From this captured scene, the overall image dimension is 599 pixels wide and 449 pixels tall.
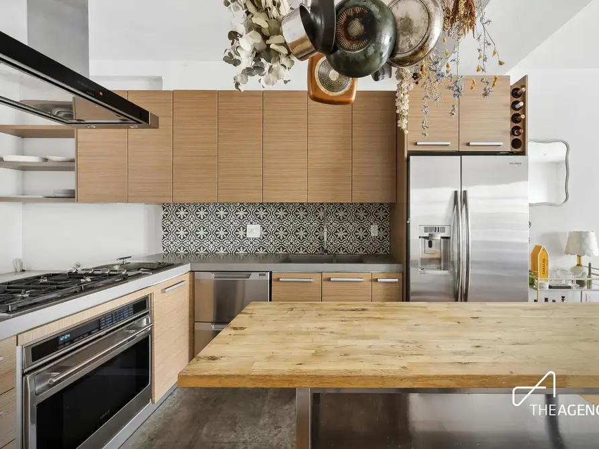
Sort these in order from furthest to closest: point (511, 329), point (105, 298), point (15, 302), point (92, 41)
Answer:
point (92, 41), point (105, 298), point (15, 302), point (511, 329)

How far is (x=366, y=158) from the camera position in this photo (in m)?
3.09

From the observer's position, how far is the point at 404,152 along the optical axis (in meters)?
2.79

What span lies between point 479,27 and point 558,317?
2.17 m

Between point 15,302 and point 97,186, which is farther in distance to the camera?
point 97,186

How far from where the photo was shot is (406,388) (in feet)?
2.97

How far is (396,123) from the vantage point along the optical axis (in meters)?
3.08

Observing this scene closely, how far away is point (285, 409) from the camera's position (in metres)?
2.50

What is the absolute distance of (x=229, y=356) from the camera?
101cm

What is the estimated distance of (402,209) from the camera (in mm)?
2878

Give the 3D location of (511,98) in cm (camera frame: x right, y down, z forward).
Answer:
(172, -102, 277)

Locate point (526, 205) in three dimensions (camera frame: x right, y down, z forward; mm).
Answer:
(1758, -146, 2645)

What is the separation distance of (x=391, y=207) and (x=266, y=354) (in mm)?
2566

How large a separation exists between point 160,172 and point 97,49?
3.99 feet

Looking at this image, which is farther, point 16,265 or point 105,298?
point 16,265

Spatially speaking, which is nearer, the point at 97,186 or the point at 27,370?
the point at 27,370

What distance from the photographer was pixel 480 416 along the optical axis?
1.27 metres

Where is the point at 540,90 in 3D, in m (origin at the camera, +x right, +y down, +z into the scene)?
(2.36, -1.32, 3.34)

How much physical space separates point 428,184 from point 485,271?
801 millimetres

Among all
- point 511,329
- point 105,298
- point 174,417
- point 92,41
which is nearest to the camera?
point 511,329

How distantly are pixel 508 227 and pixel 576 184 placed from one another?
4.43 feet

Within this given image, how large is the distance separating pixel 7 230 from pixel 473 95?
4177 millimetres

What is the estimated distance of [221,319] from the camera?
9.38 feet
